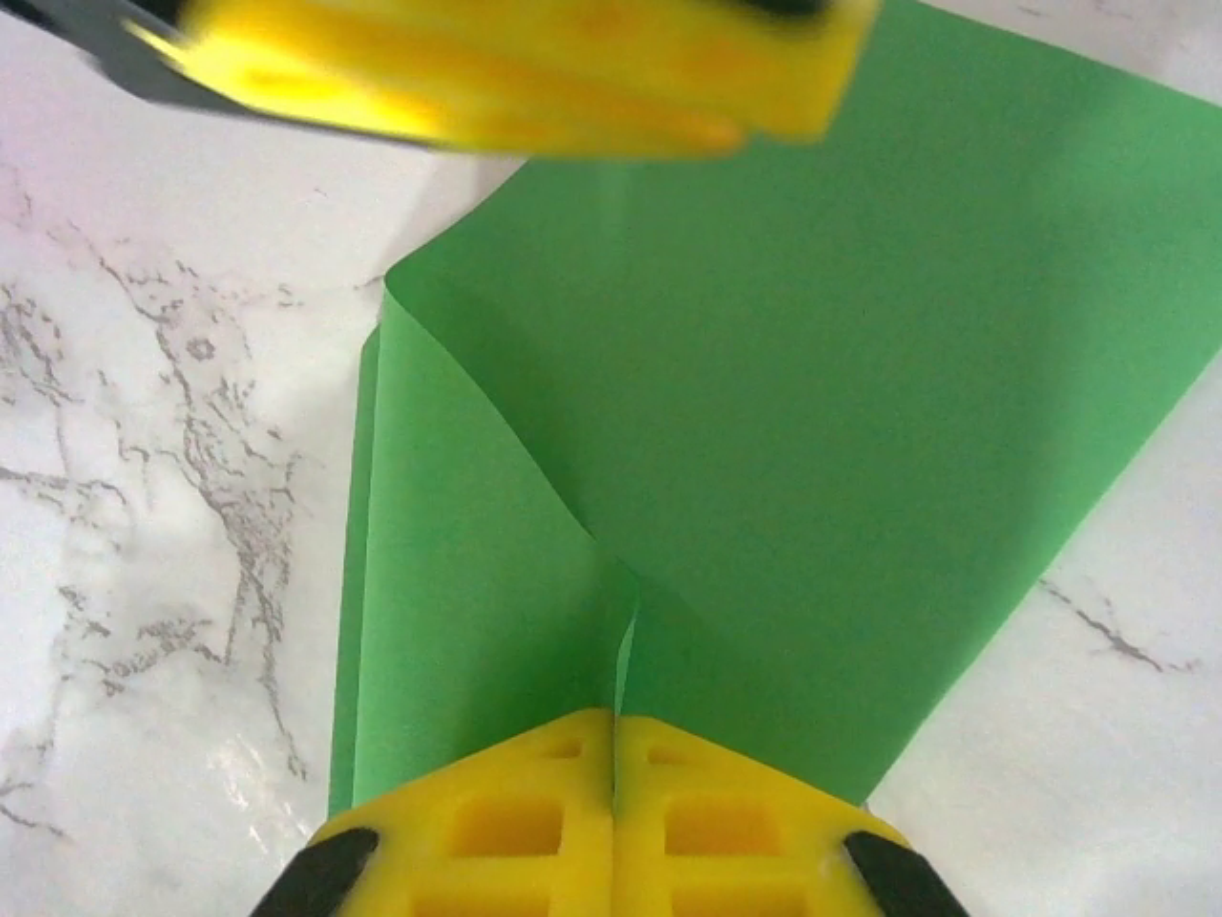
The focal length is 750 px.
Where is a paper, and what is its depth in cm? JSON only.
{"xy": [829, 383], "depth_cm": 10.4}
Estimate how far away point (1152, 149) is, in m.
0.105
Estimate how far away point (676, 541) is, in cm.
10.3
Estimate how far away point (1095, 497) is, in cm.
9.5
